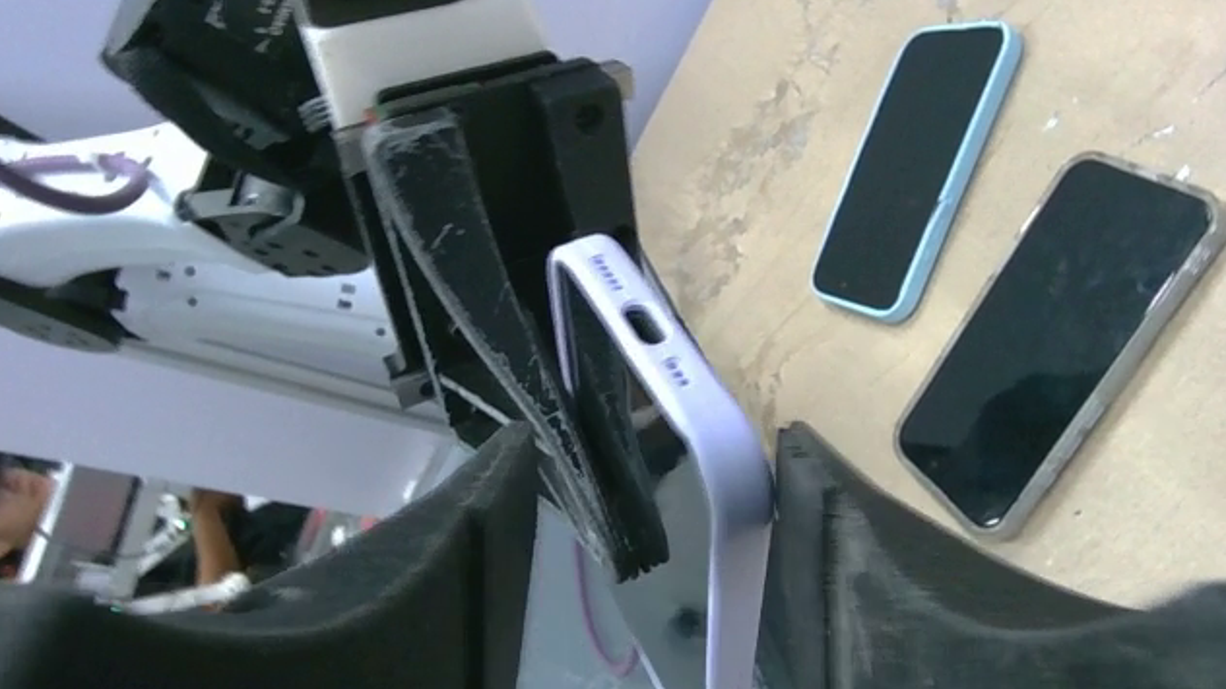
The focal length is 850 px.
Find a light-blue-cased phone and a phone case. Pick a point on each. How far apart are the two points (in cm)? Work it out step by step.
Light-blue-cased phone: pixel (957, 59), depth ≈ 41.1 cm
Phone case: pixel (889, 315), depth ≈ 40.7 cm
Difference in the image plane ≈ 13.0 cm
Depth difference = 41.1 - 40.7 = 0.4 cm
Distance = sqrt(difference in the image plane^2 + depth difference^2) = sqrt(13.0^2 + 0.4^2) = 13.0 cm
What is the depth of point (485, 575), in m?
0.099
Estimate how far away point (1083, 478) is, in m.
0.311
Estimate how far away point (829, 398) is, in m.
0.443
